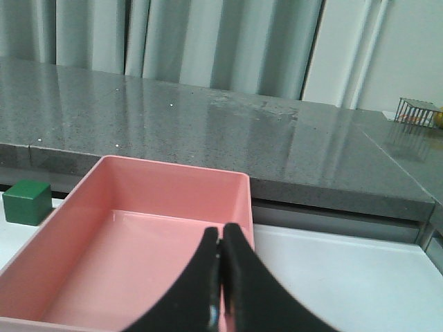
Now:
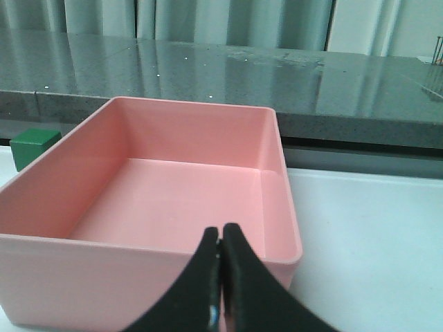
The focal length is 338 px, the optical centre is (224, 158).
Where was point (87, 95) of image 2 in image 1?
[78, 151]
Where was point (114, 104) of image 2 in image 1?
[104, 162]
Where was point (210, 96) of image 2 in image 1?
[192, 156]
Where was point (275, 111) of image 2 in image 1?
[249, 177]
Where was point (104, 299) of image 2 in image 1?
out of view
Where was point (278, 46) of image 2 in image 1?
[258, 91]
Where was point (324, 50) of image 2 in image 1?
[300, 96]
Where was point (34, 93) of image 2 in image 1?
[28, 146]
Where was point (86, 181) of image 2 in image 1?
[74, 242]
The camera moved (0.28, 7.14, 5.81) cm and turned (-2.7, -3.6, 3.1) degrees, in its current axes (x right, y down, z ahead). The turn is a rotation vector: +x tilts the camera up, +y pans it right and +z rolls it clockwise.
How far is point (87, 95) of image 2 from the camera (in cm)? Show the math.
Same point in image 1: (78, 151)
Lens distortion: small
Corrected for the turn = (78, 151) rotated by (2.7, 3.6, -3.1) degrees = (102, 143)
Shift in y = 143 - 95 = 48 px
Pixels from centre = 143 - 158 = -15 px
Depth = (focal length × move down - pixels from centre × move ahead) / shift = (338 × 7.14 - (-15) × 5.81) / 48 = (2413.32 - (-87.15)) / 48 = 2500.47 / 48 = 52.1 cm
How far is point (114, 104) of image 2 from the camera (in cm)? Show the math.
Same point in image 1: (104, 162)
Lens distortion: small
Corrected for the turn = (104, 162) rotated by (2.7, 3.6, -3.1) degrees = (127, 152)
Shift in y = 152 - 104 = 48 px
Pixels from centre = 152 - 158 = -6 px
Depth = (focal length × move down - pixels from centre × move ahead) / shift = (338 × 7.14 - (-6) × 5.81) / 48 = (2413.32 - (-34.86)) / 48 = 2448.18 / 48 = 51.0 cm
